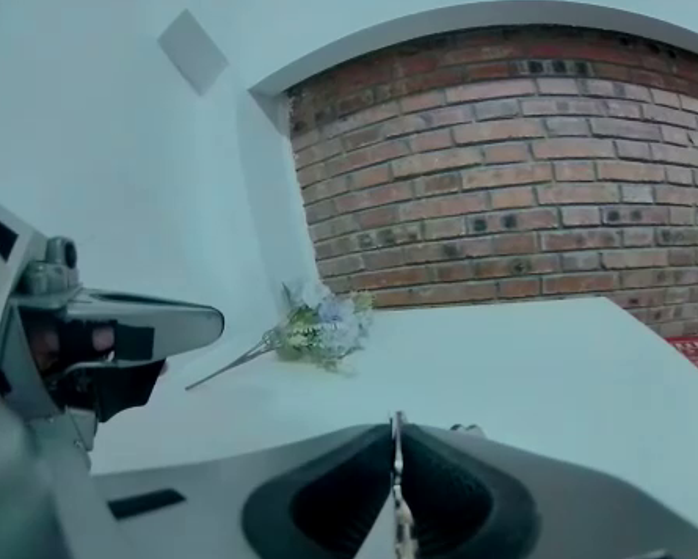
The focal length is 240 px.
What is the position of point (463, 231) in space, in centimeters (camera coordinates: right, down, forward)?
(29.6, -13.2, 57.3)

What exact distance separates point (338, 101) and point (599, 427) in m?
0.890

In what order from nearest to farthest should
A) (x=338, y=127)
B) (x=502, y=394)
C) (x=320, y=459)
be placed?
(x=320, y=459) < (x=502, y=394) < (x=338, y=127)

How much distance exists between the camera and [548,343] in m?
0.231

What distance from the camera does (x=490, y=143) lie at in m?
0.498

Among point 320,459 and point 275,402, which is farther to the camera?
point 275,402

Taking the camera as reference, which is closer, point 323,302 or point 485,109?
point 323,302

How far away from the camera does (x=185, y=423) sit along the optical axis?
26.3 centimetres

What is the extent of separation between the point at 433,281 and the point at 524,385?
46.8 cm

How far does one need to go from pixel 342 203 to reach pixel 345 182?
0.061 meters

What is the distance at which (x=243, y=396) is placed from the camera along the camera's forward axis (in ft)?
0.985

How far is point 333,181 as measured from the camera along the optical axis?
709mm

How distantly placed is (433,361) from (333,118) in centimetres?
73.0

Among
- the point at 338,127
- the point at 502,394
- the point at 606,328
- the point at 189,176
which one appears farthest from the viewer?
the point at 338,127

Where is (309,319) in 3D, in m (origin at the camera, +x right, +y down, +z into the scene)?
(-0.053, 0.052, 0.313)

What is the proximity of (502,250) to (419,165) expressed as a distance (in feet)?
1.036

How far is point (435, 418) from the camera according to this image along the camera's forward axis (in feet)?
0.607

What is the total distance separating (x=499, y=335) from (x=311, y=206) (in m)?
0.660

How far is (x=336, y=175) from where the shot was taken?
2.297ft

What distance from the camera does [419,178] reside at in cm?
59.7

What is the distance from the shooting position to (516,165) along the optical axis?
1.570 feet

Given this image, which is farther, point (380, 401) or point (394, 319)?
point (394, 319)

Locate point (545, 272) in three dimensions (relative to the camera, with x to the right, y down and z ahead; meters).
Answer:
(0.506, -0.031, 0.490)
